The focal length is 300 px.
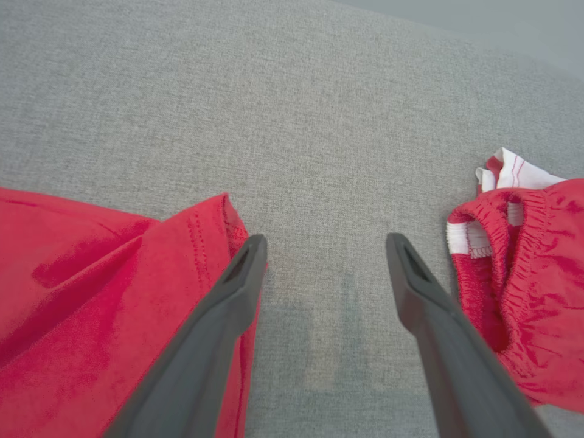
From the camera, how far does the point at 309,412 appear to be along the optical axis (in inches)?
6.18

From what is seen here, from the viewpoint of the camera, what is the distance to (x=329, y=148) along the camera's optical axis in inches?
7.81

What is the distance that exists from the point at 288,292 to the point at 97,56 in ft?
0.630

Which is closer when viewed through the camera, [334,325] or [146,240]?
[146,240]

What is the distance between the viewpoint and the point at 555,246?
0.568 ft

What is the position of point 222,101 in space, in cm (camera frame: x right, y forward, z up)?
(-4.5, 19.7, 7.6)

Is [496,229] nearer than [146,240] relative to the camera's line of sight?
No

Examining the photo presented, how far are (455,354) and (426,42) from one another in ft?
0.923

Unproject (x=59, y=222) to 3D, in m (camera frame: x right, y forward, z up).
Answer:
(-0.113, 0.150, -0.002)

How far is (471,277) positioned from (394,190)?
0.072 metres

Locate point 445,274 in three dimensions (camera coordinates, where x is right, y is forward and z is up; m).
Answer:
(0.099, 0.186, -0.036)

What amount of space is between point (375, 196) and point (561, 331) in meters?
0.129

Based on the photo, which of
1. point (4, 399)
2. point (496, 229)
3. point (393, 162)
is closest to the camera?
point (4, 399)

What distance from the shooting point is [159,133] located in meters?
0.183

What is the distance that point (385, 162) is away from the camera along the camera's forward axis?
202 mm

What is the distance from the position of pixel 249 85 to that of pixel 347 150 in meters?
0.080

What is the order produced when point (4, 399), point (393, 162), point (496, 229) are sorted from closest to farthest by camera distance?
point (4, 399), point (496, 229), point (393, 162)

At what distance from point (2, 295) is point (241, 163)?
0.412ft

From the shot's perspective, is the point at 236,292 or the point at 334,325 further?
the point at 334,325

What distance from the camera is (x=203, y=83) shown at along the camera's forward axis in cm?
19.9

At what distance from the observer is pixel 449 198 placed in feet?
0.665

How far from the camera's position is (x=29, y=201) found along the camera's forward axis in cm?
15.4

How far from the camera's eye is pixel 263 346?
0.526 feet
